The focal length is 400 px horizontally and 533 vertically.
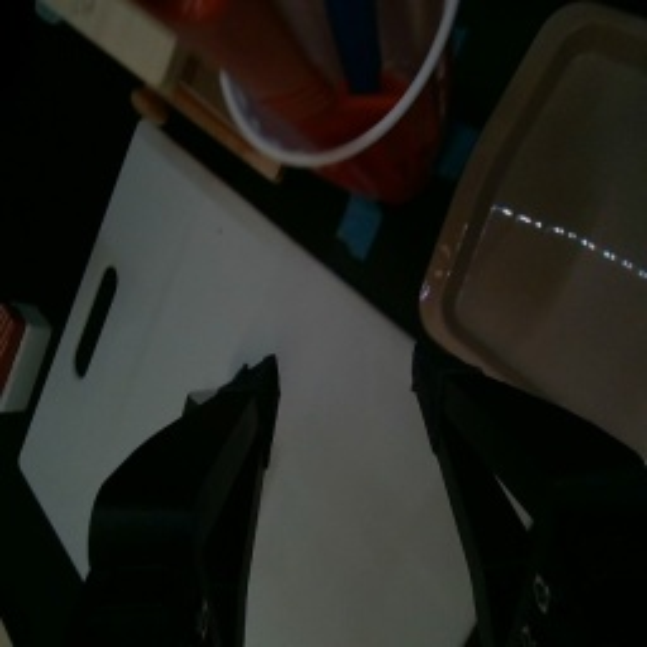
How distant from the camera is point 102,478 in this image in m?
0.317

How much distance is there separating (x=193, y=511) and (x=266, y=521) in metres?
0.198

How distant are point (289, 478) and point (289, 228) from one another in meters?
0.123

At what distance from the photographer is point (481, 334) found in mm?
213

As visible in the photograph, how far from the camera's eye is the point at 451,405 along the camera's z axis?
112mm

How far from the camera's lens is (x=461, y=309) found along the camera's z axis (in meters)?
0.218

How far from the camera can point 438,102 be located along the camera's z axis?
0.518 ft

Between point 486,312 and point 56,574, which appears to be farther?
point 56,574

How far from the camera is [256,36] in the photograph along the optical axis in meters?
0.091

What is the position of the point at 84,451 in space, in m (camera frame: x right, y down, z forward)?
(-0.202, 0.079, 0.327)

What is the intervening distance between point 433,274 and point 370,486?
98 mm

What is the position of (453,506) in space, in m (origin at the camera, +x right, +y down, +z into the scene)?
(0.037, 0.040, 0.114)

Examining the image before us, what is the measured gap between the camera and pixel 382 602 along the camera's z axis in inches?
8.75

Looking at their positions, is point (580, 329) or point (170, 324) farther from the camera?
point (170, 324)

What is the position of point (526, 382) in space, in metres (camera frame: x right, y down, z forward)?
(0.103, 0.022, 0.201)

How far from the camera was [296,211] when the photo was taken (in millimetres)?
264

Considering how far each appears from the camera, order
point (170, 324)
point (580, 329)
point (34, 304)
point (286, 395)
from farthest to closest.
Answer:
point (34, 304) > point (170, 324) > point (286, 395) > point (580, 329)

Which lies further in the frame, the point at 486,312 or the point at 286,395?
the point at 286,395

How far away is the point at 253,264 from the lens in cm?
27.3

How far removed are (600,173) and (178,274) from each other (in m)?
0.272

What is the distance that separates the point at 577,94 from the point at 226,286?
22.7 cm

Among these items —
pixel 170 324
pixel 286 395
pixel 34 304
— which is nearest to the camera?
pixel 286 395

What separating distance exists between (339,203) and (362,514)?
0.143 metres
